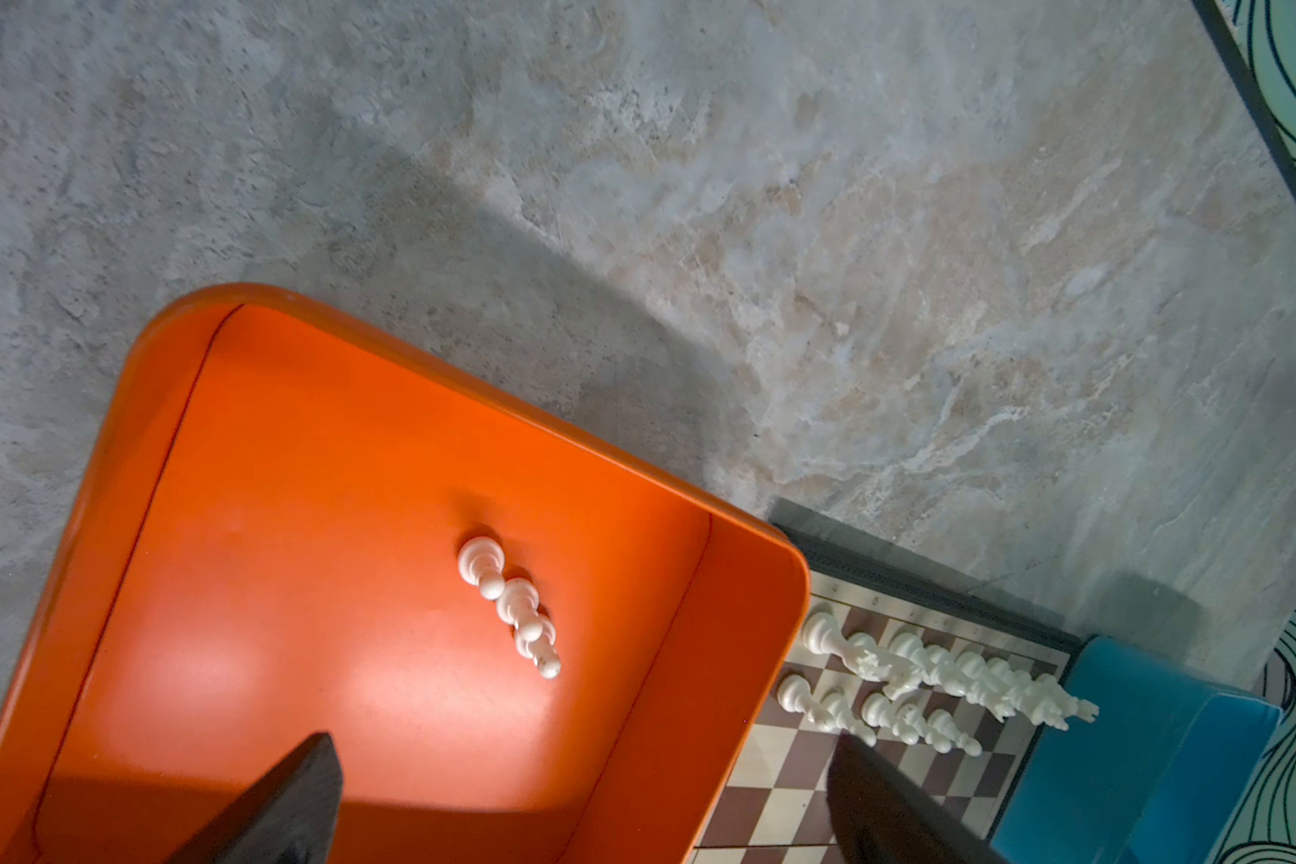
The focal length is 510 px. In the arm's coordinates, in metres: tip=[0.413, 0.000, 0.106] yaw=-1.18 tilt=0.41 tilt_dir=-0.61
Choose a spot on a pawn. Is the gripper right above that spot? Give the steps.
Pawn: at (479, 558)
Spot straight below the gripper: (489, 568)
Gap right in the image: about -0.002 m
Gap up in the image: about 0.002 m
Image right, in the arm's axes = (cos(yaw), sin(yaw)) = (cos(-1.18), sin(-1.18)) = (0.381, -0.925)
Image up, in the arm's axes = (-sin(yaw), cos(yaw)) = (0.925, 0.381)
Move = gap right * image right + gap up * image up = -0.002 * (0.381, -0.925) + 0.002 * (0.925, 0.381) = (0.001, 0.003) m
Goal = tip + move = (0.413, 0.000) + (0.001, 0.003) = (0.414, 0.003) m
Length of the move = sqrt(0.001^2 + 0.003^2) = 0.003 m
Lined up (within 0.02 m)? 0.003 < 0.02, so yes
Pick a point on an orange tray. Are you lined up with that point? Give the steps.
Orange tray: at (257, 606)
Spot straight below the gripper: (489, 568)
Gap right in the image: about -0.069 m
Gap up in the image: about -0.005 m
Image right, in the arm's axes = (cos(yaw), sin(yaw)) = (cos(-1.18), sin(-1.18)) = (0.381, -0.925)
Image up, in the arm's axes = (-sin(yaw), cos(yaw)) = (0.925, 0.381)
Move = gap right * image right + gap up * image up = -0.069 * (0.381, -0.925) + (-0.005) * (0.925, 0.381) = (-0.031, 0.062) m
Goal = tip + move = (0.413, 0.000) + (-0.031, 0.062) = (0.382, 0.062) m
Length of the move = sqrt((-0.031)^2 + 0.062^2) = 0.069 m
Lined up (within 0.02 m)? 0.069 >= 0.02, so no
